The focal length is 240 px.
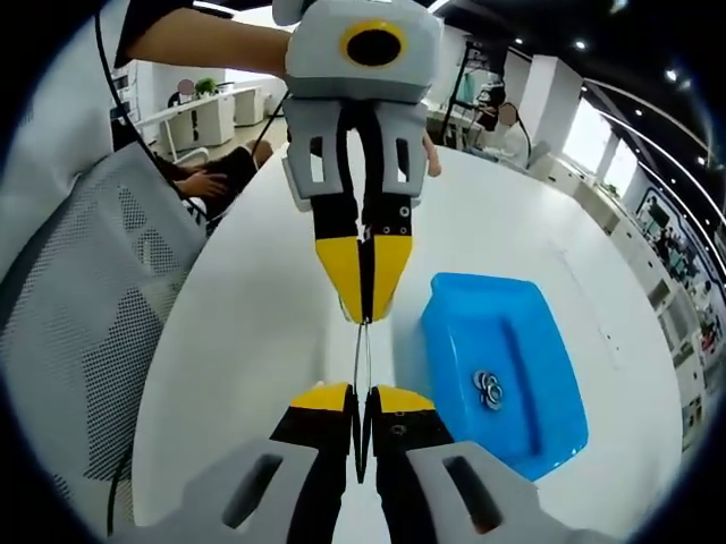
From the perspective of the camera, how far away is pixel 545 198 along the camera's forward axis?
577 millimetres

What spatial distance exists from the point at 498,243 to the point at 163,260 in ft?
1.502

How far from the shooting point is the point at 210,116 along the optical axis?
2104 millimetres

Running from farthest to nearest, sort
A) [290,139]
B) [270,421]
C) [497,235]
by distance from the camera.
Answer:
[497,235], [270,421], [290,139]

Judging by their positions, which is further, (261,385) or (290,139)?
(261,385)

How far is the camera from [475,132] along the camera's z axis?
1.872 m

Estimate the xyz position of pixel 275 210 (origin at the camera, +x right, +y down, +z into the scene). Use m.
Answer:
(-0.121, -0.091, 0.300)

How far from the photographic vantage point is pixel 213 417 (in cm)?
12.7

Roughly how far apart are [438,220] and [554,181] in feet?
11.886

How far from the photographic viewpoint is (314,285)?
0.226 m

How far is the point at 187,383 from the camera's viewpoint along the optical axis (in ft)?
0.451

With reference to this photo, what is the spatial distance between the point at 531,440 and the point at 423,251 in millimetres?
243

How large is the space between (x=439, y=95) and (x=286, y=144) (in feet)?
12.370

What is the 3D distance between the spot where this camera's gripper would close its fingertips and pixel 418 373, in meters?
0.069

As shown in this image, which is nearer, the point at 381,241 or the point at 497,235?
the point at 381,241

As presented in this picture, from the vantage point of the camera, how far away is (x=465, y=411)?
11.7cm

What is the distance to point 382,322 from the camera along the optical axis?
209mm

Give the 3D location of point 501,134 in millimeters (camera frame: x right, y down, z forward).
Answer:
(1237, -1295, 1622)

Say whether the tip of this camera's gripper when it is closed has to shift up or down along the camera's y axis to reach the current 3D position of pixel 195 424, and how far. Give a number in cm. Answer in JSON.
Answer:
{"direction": "down", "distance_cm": 4.7}

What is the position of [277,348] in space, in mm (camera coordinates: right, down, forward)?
(-70, 57, 176)

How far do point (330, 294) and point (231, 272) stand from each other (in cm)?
10.6

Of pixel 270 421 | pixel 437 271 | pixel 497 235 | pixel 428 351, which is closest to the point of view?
pixel 270 421

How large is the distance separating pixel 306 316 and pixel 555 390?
23.3 centimetres

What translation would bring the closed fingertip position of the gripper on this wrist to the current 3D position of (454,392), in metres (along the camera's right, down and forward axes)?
(0.054, 0.012, 0.009)

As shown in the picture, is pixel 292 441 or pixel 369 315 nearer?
pixel 292 441

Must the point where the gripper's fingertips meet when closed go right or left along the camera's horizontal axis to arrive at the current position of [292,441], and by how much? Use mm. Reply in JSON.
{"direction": "left", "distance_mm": 27}

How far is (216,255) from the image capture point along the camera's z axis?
0.230 metres
